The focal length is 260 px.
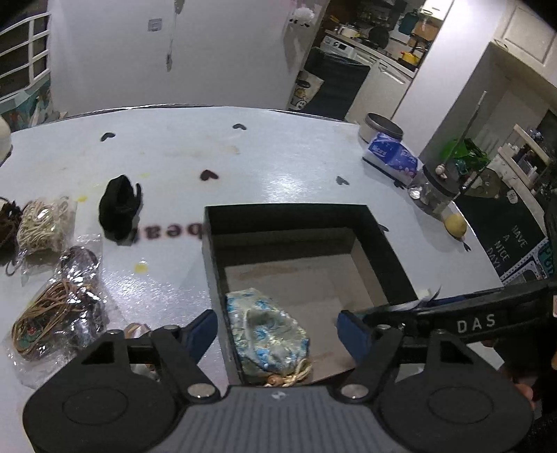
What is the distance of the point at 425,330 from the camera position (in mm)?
135

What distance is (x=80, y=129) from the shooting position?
0.352 m

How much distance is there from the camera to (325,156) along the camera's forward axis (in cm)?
48.1

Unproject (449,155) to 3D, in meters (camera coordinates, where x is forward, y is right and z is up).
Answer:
(1.409, 1.182, 0.684)

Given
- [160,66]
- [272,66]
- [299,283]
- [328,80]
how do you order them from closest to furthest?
[299,283] → [160,66] → [272,66] → [328,80]

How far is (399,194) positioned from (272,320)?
16.39 inches

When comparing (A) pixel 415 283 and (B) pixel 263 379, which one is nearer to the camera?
(B) pixel 263 379

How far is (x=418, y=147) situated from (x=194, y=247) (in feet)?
6.044

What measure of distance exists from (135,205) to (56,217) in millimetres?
103

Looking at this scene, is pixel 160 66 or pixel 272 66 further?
pixel 272 66

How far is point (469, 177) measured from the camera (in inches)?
55.60

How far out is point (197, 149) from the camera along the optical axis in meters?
0.390

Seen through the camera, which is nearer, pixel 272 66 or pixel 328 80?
pixel 272 66

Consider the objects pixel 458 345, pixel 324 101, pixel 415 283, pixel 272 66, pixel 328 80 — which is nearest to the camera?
pixel 458 345

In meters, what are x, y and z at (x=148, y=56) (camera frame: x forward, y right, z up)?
(0.715, -0.516, 0.793)

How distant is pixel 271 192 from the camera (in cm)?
37.5

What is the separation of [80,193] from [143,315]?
209mm

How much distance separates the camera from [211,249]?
0.210 metres

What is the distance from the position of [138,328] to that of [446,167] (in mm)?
1951

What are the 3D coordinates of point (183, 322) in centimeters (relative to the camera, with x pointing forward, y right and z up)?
(23.6, -9.1, -6.6)

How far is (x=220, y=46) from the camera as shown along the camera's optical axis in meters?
0.788

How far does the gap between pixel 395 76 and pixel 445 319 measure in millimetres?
2232

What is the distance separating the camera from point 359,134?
0.597 metres
